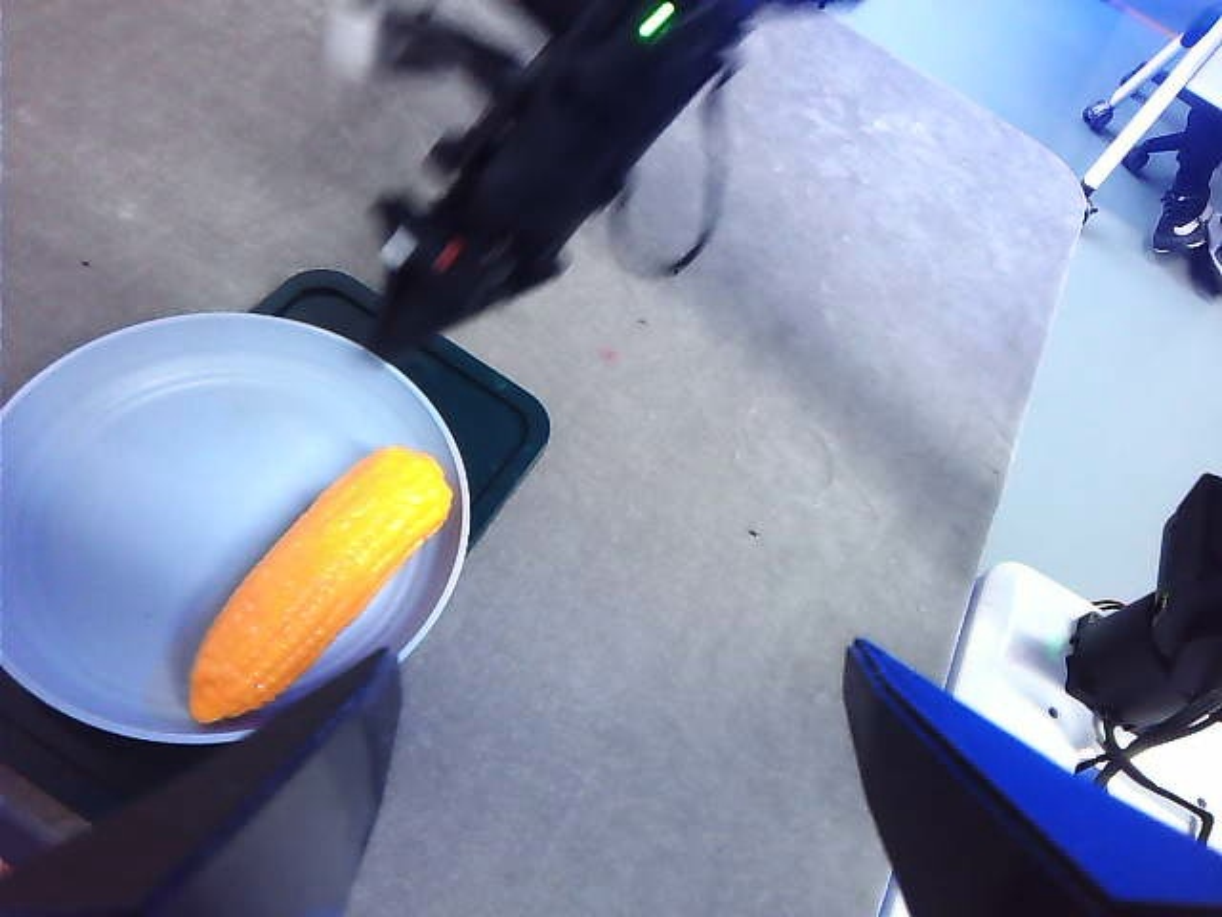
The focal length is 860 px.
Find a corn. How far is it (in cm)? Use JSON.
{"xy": [327, 577], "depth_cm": 36.1}
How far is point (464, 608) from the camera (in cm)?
41.6
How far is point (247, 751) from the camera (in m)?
0.091
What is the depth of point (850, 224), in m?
0.653
